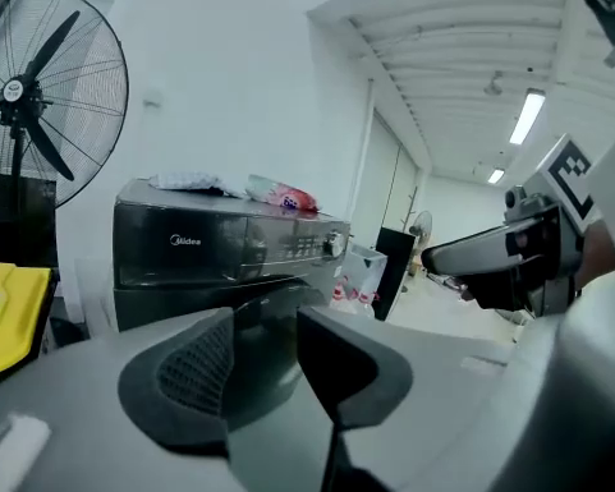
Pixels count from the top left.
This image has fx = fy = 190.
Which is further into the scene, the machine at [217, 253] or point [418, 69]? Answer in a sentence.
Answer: Point [418, 69], it's more distant.
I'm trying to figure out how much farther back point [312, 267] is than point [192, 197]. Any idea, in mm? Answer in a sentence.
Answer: My estimate is 157 mm.
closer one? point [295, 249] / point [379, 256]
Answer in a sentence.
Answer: That's point [295, 249].
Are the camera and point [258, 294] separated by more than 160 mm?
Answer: yes
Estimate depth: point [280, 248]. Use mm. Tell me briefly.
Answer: Somewhere near 381 mm.
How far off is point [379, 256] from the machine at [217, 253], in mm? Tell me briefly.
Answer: Approximately 1721 mm.
